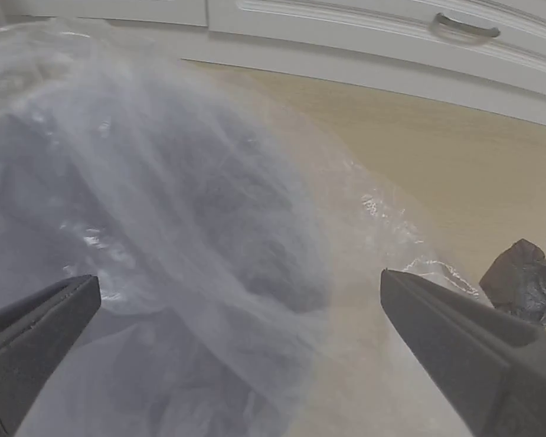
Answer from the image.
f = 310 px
the spot at pixel [463, 68] observed depth = 42.8 centimeters
the spot at pixel [487, 91] observed depth = 47.0 centimeters
the spot at pixel [344, 15] observed depth = 37.9 centimeters
the spot at pixel [411, 165] observed depth = 45.3 centimeters
the spot at pixel [208, 55] observed depth = 48.6 centimeters
the spot at pixel [408, 125] observed depth = 48.5 centimeters
range to the spot at pixel [348, 74] = 48.9 centimeters
direct distance the spot at pixel [408, 125]–the spot at pixel [463, 68] = 13.4 centimeters
